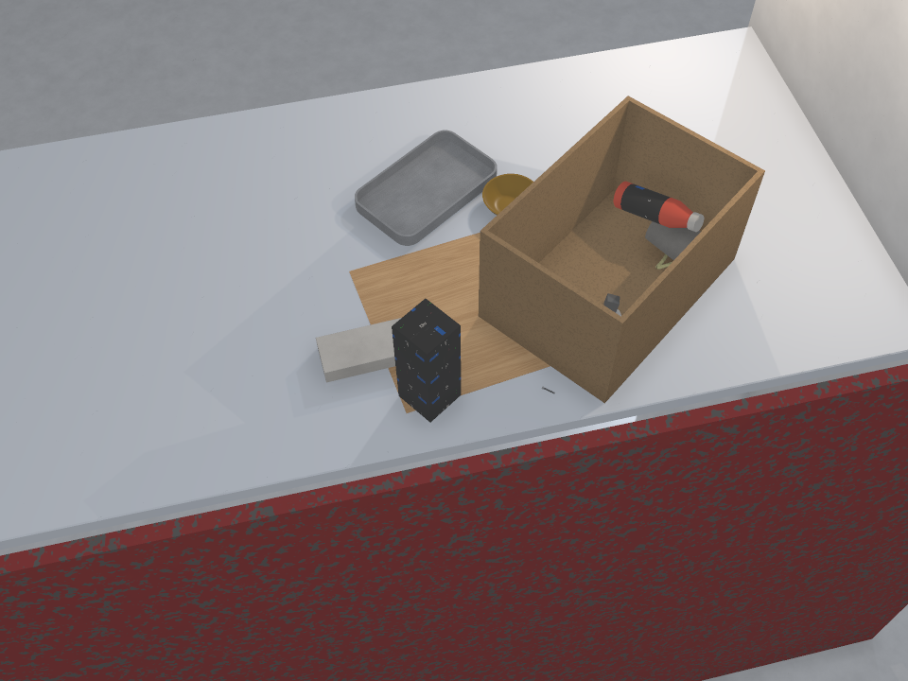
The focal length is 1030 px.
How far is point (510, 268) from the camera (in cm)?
154.3
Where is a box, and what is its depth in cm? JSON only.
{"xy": [427, 359], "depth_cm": 145.3}
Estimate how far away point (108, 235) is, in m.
1.819
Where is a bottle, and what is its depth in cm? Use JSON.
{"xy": [655, 207], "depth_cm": 170.1}
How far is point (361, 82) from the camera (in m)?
3.129
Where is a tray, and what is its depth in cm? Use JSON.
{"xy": [425, 187], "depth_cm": 187.2}
